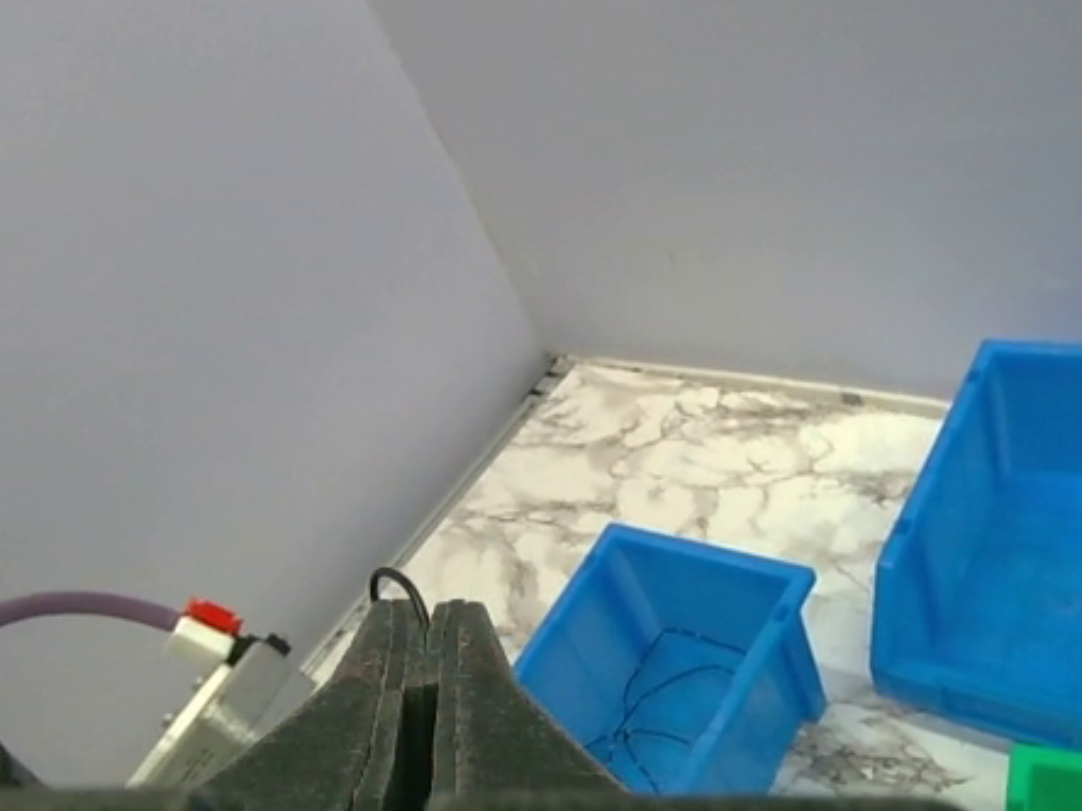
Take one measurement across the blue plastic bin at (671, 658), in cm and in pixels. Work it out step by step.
Physical span ≈ 18.9 cm
Edge pixels: (534, 635), (821, 703)
Apparent span = √((821 - 534)² + (703 - 635)²) = 295 px
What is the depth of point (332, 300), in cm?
87.4
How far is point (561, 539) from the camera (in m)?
0.847
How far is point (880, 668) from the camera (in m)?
0.572
